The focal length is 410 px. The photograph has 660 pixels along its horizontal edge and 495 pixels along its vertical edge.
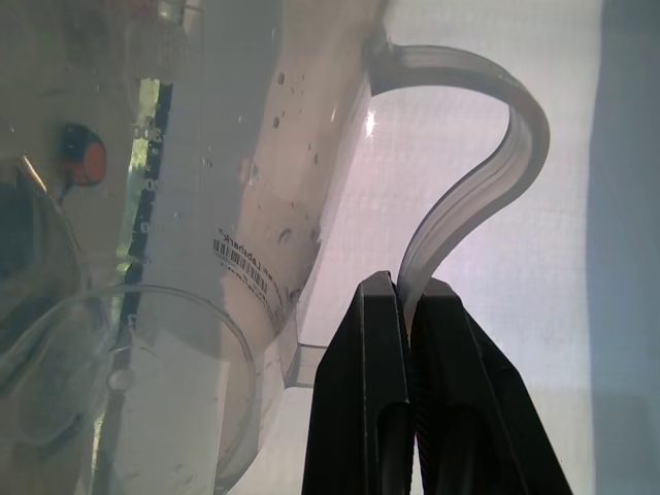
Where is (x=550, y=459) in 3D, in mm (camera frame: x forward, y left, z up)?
(57, -32, -30)

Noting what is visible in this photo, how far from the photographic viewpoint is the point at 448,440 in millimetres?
63

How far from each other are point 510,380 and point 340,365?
28 millimetres

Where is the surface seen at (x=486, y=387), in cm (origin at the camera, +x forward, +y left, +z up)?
(6.3, -2.4, -2.1)

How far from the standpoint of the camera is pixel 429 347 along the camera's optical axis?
2.77 inches

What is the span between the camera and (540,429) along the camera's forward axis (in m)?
0.061

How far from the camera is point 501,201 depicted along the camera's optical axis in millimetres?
76

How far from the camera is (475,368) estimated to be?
0.213ft

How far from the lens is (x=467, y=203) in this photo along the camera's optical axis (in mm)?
76

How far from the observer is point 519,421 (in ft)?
0.201

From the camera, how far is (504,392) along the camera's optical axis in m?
0.065

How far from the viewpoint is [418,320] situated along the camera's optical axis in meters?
0.077

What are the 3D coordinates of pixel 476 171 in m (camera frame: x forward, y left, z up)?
(0.078, -0.029, 0.015)
